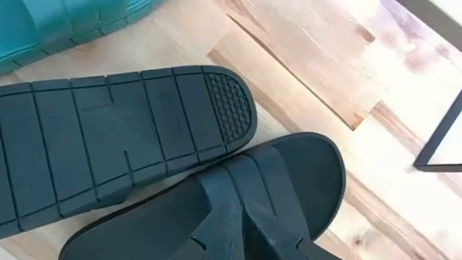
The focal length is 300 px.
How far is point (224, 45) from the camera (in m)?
0.285
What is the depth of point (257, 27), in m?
0.288
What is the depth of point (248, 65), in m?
0.286
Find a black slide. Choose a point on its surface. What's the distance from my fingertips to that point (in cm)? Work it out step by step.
Where the fingertips would meet: at (246, 213), depth ≈ 10.9 cm
Black slide: at (45, 147), depth ≈ 20.4 cm
Forward = object depth − fingertip depth = 20.4 − 10.9 = 9.5 cm
Right of the fingertips ≈ -12.9 cm
Down from the fingertips ≈ -2.9 cm
Total distance = √(forward² + right² + down²) = √(9.5² + (-12.9)² + (-2.9)²) = 16.3 cm
